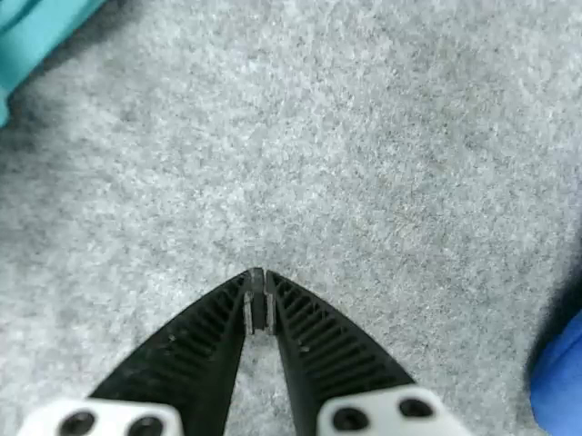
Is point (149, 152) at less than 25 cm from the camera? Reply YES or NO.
YES
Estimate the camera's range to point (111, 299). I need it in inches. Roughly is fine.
About 5 in
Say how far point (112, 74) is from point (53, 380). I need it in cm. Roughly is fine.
About 9 cm
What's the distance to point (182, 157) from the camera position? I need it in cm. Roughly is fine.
About 13 cm
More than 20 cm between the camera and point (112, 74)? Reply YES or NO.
NO
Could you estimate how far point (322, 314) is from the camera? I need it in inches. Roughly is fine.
About 4 in
